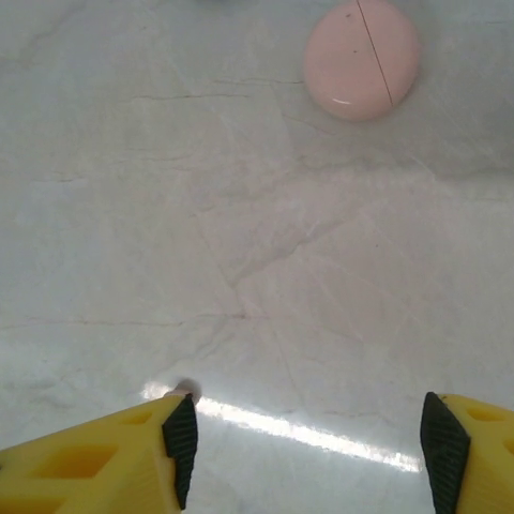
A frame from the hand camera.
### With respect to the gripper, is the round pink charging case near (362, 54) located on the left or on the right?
Right.

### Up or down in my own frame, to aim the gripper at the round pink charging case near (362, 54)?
Up.

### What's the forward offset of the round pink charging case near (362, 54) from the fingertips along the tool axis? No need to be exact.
Roughly 5in.

